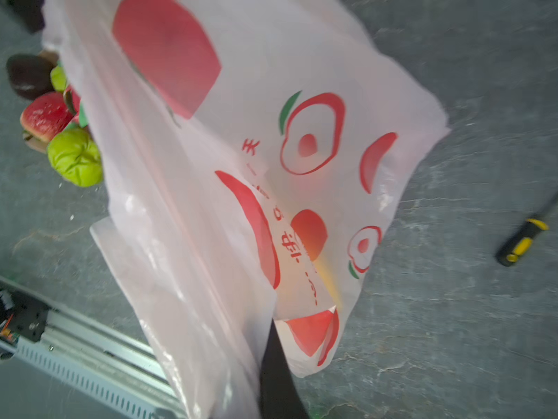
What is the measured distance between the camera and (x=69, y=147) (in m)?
0.27

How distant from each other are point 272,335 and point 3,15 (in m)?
0.72

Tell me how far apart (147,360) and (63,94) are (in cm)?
41.1

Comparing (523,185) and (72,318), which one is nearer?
(523,185)

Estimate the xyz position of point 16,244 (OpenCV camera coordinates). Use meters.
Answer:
(-0.508, 0.064, 0.414)

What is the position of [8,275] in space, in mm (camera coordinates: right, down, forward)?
(-530, 122, 421)

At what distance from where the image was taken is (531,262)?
316mm

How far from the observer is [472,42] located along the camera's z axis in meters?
0.30

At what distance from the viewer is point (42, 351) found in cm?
41.9

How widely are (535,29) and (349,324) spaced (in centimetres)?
41.1

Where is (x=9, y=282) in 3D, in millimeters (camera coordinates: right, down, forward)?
(-525, 133, 418)

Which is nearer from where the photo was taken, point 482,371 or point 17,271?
point 482,371

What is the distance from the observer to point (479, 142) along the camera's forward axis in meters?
0.31

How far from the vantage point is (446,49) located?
309mm

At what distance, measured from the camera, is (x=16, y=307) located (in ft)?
1.33

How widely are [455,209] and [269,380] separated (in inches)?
13.63

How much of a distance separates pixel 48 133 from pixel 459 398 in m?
0.65

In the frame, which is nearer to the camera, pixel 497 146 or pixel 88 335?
pixel 497 146

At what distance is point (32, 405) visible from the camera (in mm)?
429

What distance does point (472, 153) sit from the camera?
314mm
